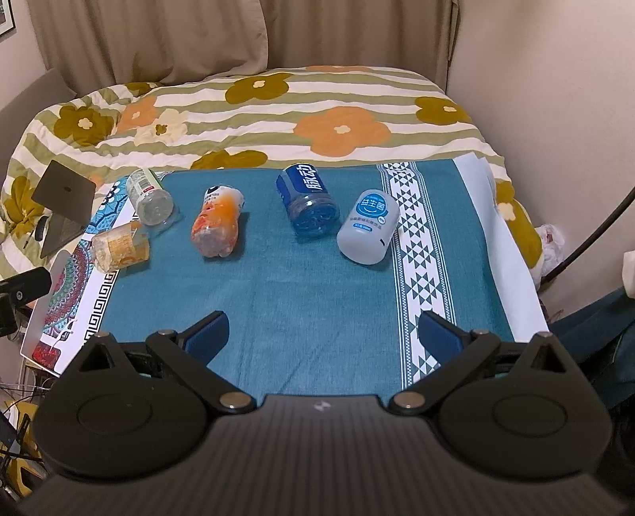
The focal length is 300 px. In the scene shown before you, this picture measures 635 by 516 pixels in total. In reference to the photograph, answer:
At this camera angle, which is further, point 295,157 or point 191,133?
point 191,133

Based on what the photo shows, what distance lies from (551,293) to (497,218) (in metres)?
0.645

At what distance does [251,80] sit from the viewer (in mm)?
1078

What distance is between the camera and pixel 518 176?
0.846 metres

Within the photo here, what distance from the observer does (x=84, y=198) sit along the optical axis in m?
0.719

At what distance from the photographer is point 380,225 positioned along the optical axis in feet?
1.084

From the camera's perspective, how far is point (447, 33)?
40.59 inches

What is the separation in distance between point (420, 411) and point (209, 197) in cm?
37.2

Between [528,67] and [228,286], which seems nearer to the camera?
[228,286]

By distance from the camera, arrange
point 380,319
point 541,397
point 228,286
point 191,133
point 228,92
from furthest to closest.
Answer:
point 228,92 → point 191,133 → point 228,286 → point 380,319 → point 541,397

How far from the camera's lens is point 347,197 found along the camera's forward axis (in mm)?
437

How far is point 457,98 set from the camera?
117.1 centimetres

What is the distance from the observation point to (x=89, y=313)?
1.064 ft

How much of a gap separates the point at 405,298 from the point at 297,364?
14.5 cm

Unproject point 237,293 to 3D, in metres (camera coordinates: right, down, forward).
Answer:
(-0.102, 0.058, 0.347)

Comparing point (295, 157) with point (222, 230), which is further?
point (295, 157)

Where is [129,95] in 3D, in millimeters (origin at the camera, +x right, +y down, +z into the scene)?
(-1009, -792, 1165)

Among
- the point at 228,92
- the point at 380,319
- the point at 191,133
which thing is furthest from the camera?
the point at 228,92

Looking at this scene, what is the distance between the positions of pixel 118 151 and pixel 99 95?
601 millimetres

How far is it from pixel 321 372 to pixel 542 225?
2.779ft

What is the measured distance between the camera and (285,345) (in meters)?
0.307

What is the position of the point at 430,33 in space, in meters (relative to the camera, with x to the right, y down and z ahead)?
(0.539, -1.052, 1.113)

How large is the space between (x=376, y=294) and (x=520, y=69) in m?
0.951
